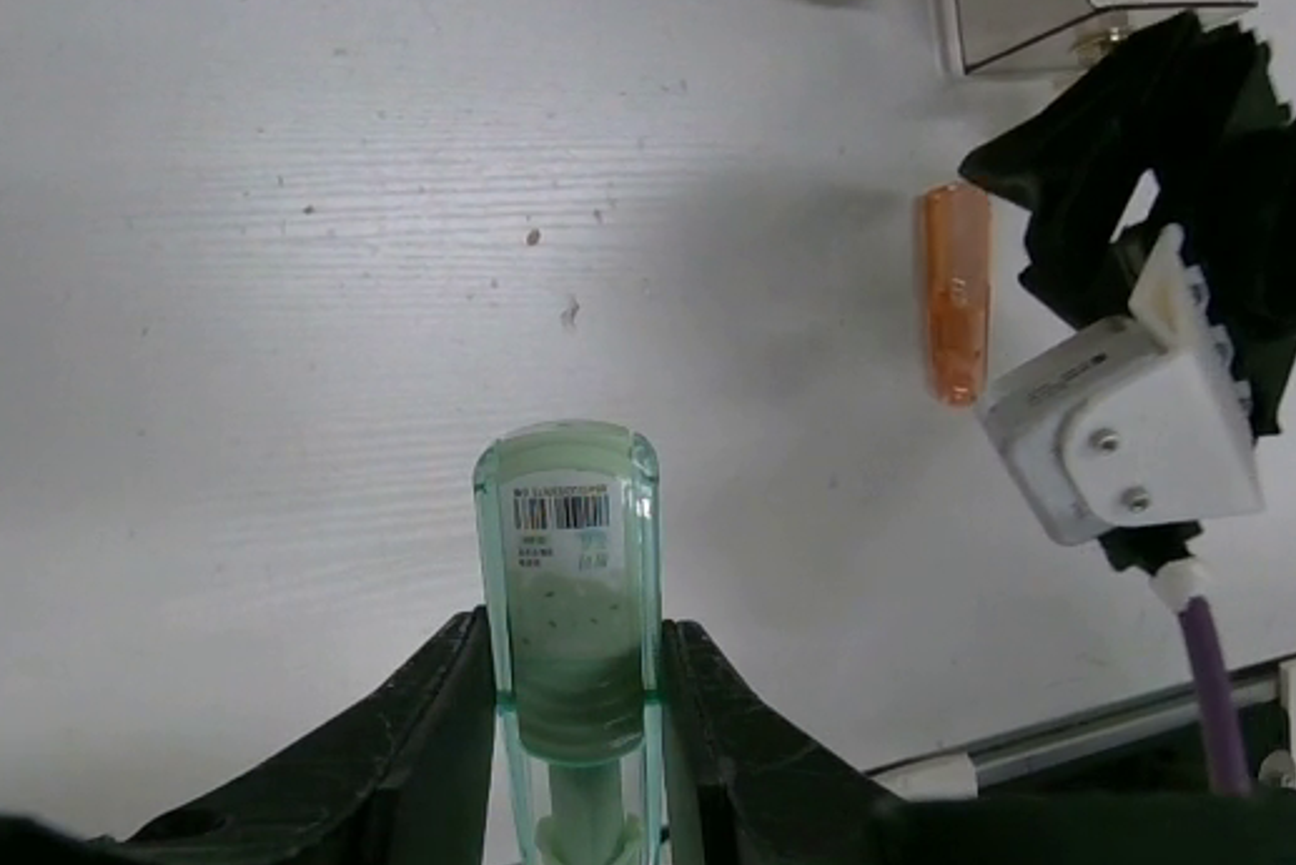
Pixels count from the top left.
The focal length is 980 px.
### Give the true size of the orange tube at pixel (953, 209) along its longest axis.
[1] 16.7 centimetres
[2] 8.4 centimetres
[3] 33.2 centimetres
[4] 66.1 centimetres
[2] 8.4 centimetres

